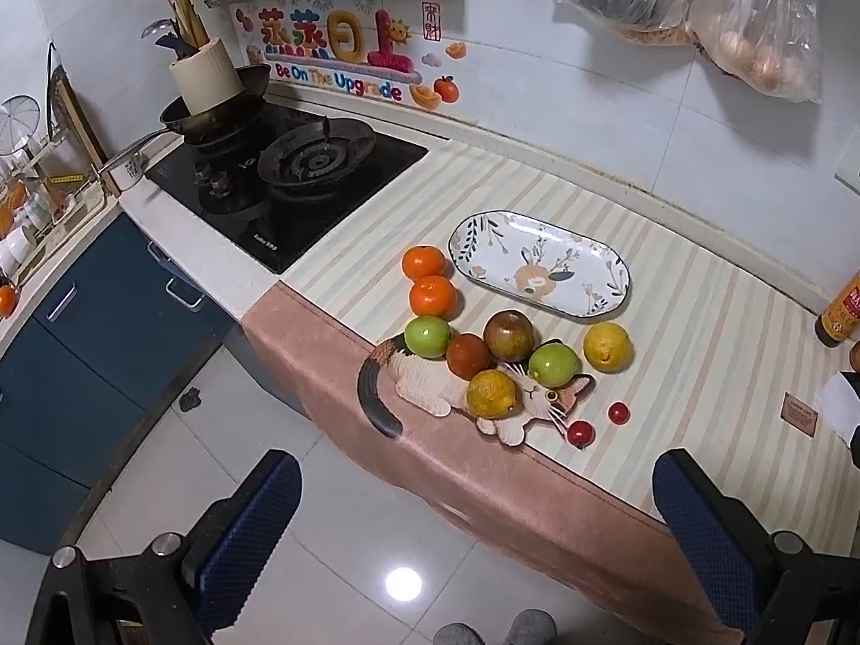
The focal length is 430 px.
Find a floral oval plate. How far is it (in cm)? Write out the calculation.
Pixel: (585, 300)
Endpoints: (453, 232), (628, 296)
Span in pixels = sqrt((628 - 453)^2 + (296 - 232)^2) = 186 px
True span: about 28.3 cm
Depth = focal length * true span / span in pixels = 430 * 28.3 / 186 = 65.4 cm
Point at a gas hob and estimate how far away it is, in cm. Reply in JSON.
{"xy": [292, 182], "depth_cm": 71.2}
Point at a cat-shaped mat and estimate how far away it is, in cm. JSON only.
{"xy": [432, 391], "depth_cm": 53.8}
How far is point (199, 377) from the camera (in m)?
1.396
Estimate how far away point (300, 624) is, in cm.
95.1
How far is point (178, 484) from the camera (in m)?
1.161
